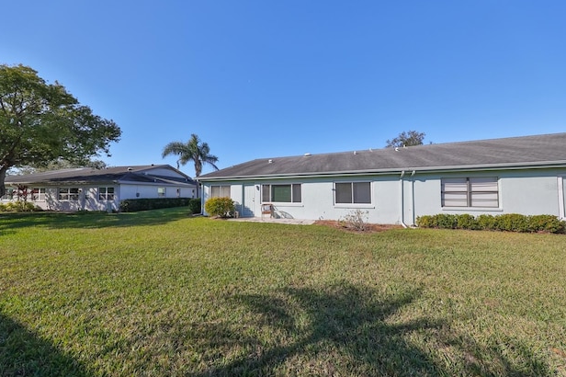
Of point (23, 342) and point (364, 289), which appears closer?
point (23, 342)

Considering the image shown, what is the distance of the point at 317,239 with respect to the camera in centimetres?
774

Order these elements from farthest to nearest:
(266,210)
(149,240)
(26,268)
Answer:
(266,210) > (149,240) > (26,268)

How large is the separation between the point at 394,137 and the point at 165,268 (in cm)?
3928

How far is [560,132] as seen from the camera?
11995 mm

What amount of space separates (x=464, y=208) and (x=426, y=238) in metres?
3.70

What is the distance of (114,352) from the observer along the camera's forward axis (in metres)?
2.37

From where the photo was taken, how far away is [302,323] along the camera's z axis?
293 cm

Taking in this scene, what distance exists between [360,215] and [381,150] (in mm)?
6154

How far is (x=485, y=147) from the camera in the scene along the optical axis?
11631mm

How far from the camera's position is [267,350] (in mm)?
2430

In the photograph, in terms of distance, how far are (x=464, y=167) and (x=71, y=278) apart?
12952 mm

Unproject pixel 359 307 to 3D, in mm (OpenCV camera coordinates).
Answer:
(1106, 1712, 3290)

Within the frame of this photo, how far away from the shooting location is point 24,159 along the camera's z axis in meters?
16.7

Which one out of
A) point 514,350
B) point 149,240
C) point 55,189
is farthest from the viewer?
point 55,189

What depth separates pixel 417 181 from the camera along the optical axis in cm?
1051

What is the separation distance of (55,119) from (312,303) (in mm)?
18031

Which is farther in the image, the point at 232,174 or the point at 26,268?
the point at 232,174

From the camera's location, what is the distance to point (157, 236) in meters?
8.24

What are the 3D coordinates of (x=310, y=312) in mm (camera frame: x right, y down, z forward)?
(380, 1724, 3193)

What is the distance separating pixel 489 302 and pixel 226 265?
4655 millimetres

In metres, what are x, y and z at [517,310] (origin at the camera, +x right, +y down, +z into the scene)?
(3.25, 1.69, 3.15)
